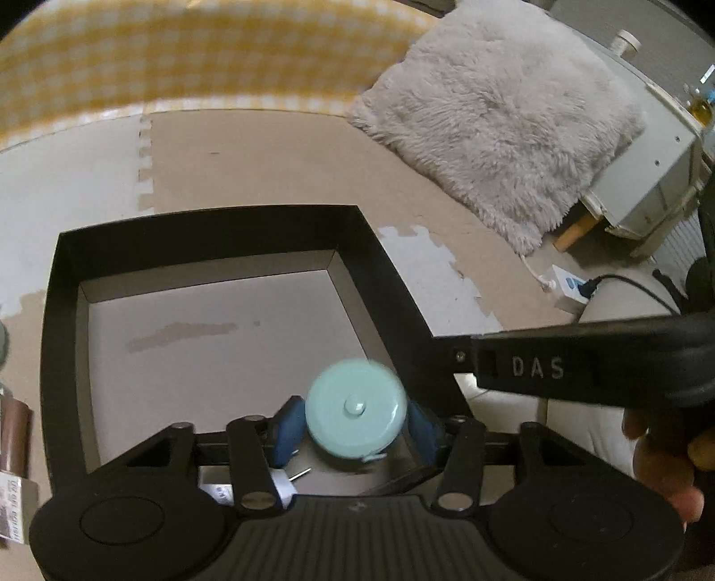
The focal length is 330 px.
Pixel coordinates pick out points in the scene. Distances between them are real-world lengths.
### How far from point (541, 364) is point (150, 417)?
19.8 centimetres

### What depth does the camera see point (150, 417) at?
16.4 centimetres

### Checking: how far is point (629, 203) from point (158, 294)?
63.3 centimetres

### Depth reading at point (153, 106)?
31.9 centimetres

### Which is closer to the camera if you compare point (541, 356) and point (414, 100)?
Point (541, 356)

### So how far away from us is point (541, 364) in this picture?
9.8 centimetres

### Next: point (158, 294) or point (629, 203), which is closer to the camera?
Point (158, 294)

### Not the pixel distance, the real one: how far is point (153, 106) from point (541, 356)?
51.0 centimetres

